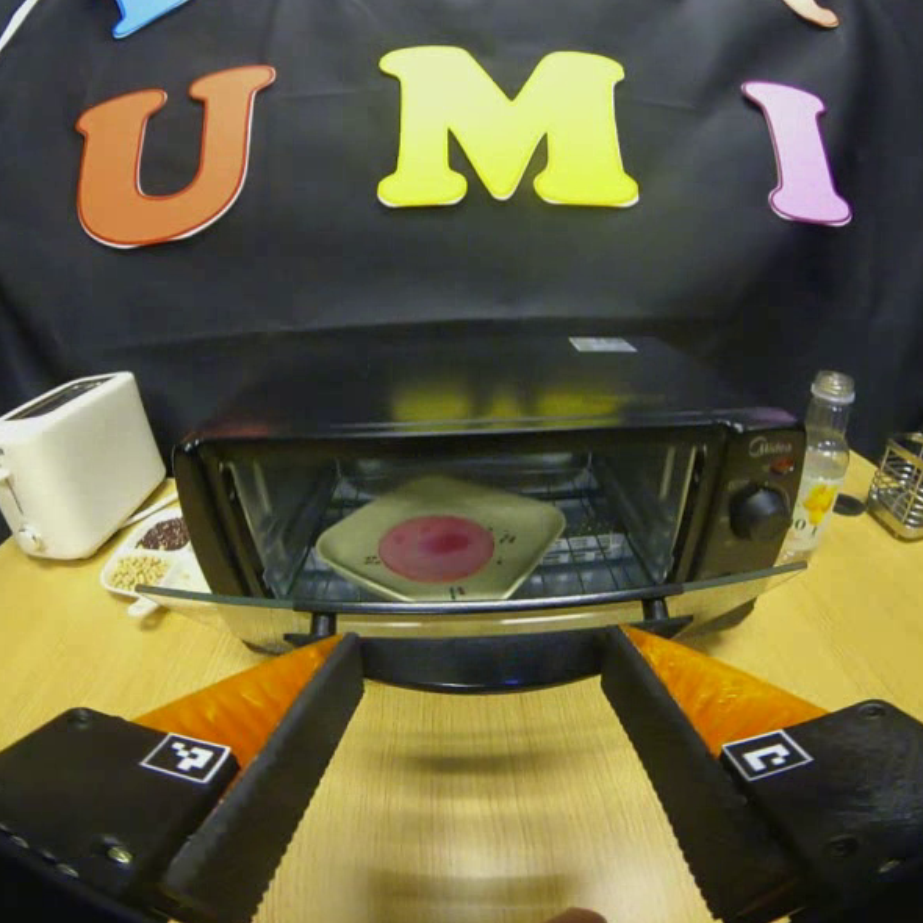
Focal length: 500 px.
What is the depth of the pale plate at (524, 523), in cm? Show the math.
Actual size: about 16.2 cm
Edges: (319, 538), (556, 538)
Size in pixels = 556 - 319 = 237 px
Depth = focal length * actual size / size in pixels = 500 * 16.2 / 237 = 34.2 cm
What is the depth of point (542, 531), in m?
0.337
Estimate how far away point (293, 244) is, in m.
0.516
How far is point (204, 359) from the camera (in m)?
0.548
